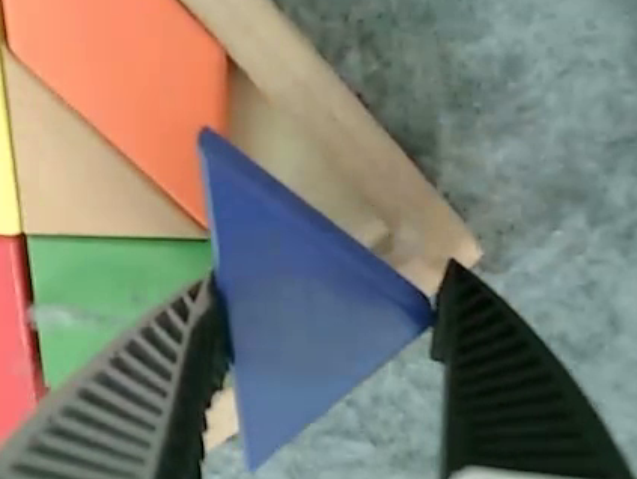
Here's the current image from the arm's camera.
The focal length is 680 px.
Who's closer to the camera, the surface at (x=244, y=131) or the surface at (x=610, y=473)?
The surface at (x=610, y=473)
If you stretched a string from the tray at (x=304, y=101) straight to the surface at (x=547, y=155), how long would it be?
4 cm
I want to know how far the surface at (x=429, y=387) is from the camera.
14 cm
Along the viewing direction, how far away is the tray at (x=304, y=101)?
10 cm
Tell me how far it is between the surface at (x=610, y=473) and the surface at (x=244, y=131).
7 cm
